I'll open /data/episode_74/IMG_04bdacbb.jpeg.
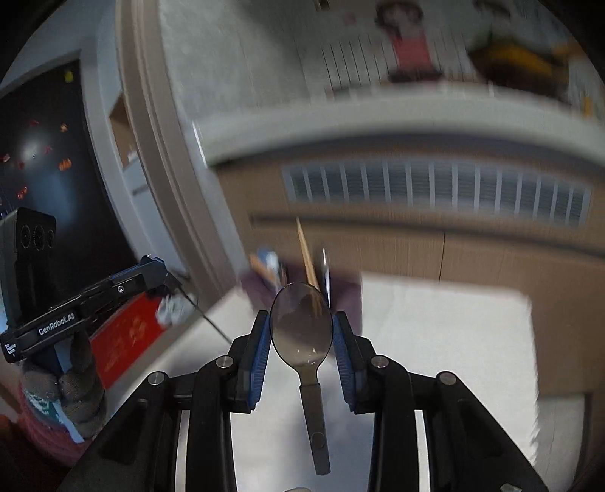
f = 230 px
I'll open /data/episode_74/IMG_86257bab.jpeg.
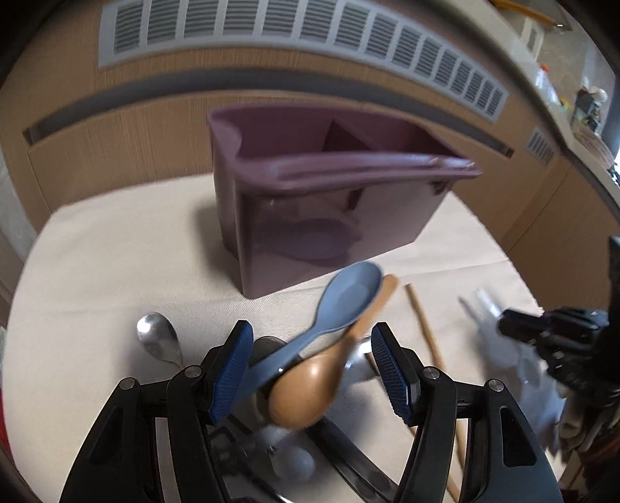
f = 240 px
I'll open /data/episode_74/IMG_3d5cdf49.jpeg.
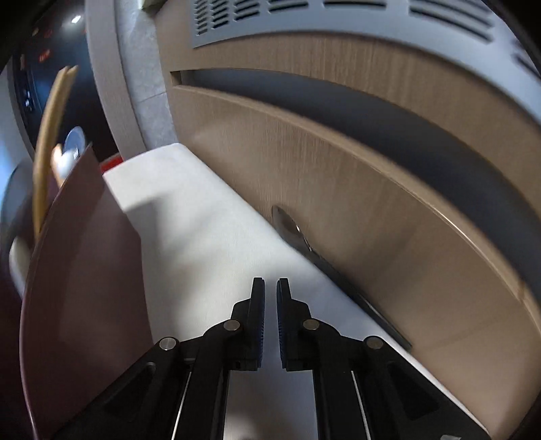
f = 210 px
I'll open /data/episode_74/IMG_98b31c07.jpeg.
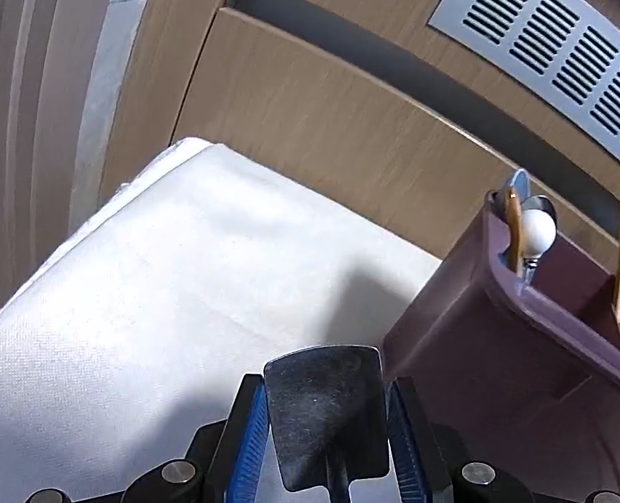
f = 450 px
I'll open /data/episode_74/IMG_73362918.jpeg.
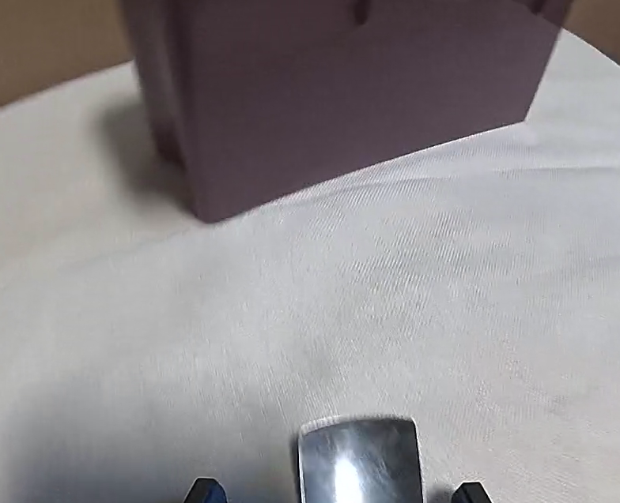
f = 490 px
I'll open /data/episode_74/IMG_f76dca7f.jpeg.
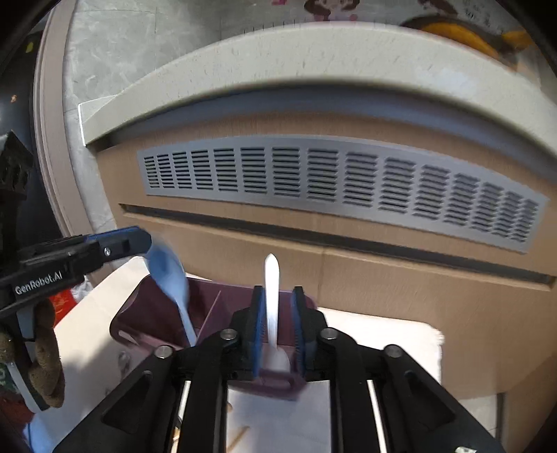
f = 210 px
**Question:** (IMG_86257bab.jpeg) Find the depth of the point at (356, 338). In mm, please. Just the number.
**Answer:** 141

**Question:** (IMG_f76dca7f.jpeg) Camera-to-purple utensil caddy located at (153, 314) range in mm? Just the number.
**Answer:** 201

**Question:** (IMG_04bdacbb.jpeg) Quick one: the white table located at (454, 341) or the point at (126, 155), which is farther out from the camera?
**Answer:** point at (126, 155)

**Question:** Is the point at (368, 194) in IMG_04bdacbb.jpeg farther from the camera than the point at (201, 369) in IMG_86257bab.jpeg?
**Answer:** yes

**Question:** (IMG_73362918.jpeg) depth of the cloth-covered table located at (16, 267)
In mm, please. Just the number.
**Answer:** 174

